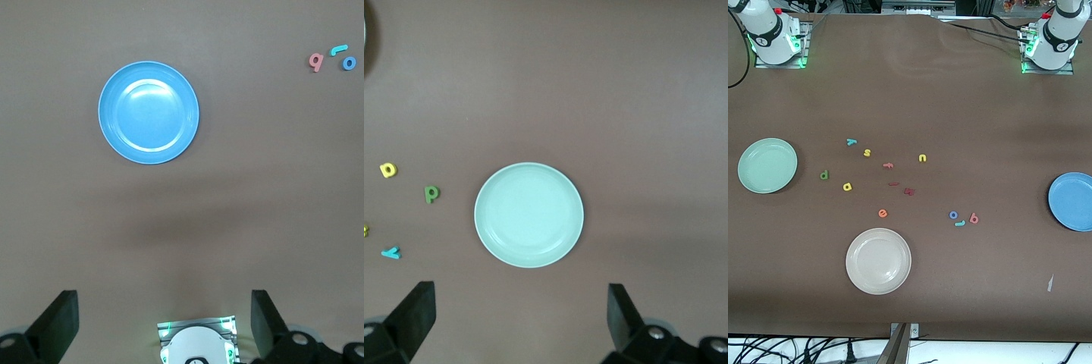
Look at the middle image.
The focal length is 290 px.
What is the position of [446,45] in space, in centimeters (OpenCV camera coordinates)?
(-17.4, -23.8, 50.9)

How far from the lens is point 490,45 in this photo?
50.8cm

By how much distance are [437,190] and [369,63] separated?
25.5 cm

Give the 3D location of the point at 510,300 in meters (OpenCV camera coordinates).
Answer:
(-0.071, 0.238, 0.588)

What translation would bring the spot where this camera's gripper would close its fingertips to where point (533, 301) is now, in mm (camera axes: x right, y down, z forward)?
(-13, 180, 424)

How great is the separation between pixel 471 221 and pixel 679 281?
0.423 meters

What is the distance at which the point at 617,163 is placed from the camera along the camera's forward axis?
1.767ft

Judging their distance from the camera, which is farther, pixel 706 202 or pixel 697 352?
pixel 706 202

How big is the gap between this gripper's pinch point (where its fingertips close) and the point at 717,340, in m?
0.096

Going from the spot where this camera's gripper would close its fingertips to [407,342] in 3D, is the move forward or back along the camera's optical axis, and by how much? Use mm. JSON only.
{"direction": "back", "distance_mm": 45}

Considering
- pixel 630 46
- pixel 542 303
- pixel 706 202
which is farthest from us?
pixel 542 303

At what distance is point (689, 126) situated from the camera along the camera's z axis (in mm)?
525

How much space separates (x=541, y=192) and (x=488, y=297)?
0.244 m

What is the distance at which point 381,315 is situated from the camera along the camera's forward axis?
0.599 m

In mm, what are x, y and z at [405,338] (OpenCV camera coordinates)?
(-57, 63, 117)

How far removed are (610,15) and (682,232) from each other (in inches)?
16.22

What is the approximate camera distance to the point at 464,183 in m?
0.550

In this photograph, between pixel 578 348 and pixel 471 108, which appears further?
pixel 578 348

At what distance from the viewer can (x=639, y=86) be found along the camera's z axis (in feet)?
1.690

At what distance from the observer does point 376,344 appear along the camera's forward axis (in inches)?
3.87

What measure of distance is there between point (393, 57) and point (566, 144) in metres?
0.343

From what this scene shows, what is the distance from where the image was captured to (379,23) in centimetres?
50.4

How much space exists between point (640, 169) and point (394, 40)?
49.4cm

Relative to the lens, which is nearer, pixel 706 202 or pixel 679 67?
pixel 679 67

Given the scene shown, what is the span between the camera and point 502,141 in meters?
0.535

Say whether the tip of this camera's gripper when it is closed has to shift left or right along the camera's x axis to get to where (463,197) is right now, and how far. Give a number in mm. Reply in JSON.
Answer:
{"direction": "left", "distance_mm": 143}

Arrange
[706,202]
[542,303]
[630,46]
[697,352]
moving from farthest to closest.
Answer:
1. [542,303]
2. [706,202]
3. [630,46]
4. [697,352]
